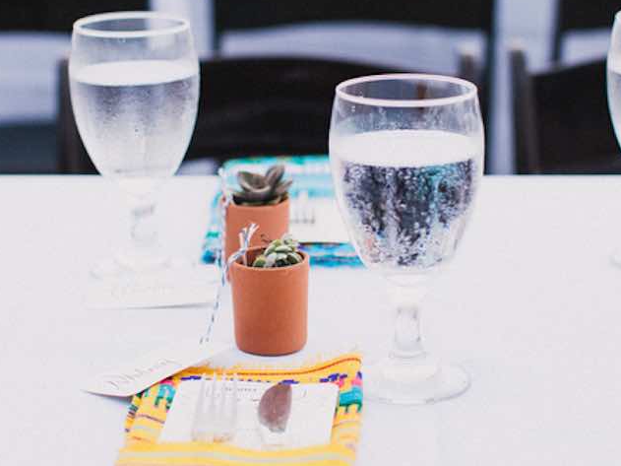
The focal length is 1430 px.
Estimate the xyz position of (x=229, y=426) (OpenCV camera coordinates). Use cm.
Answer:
(-4, 10, 73)

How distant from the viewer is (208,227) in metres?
1.13

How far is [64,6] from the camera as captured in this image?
2101 millimetres

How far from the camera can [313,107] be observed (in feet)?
4.80

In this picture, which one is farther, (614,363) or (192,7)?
(192,7)

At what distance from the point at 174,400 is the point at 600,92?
83 cm

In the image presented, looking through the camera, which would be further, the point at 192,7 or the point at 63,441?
the point at 192,7

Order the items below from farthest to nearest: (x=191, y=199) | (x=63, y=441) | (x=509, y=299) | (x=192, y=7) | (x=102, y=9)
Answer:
(x=192, y=7)
(x=102, y=9)
(x=191, y=199)
(x=509, y=299)
(x=63, y=441)

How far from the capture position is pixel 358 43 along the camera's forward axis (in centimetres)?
285

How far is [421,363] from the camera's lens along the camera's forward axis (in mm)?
822

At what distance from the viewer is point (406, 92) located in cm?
80

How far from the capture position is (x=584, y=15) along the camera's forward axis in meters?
2.15

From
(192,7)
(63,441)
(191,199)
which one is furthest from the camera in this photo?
(192,7)

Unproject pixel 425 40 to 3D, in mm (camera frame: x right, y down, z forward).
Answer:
(231, -385, 2849)

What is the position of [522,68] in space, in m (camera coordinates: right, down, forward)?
(0.21, -0.16, 1.42)

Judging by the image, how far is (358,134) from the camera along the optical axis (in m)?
0.77

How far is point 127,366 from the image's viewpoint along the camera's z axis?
834mm

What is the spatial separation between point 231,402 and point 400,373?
12 cm

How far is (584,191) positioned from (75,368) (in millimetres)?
522

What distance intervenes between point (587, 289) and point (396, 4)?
4.22 ft

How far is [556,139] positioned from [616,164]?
0.09 m

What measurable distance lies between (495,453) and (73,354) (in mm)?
278
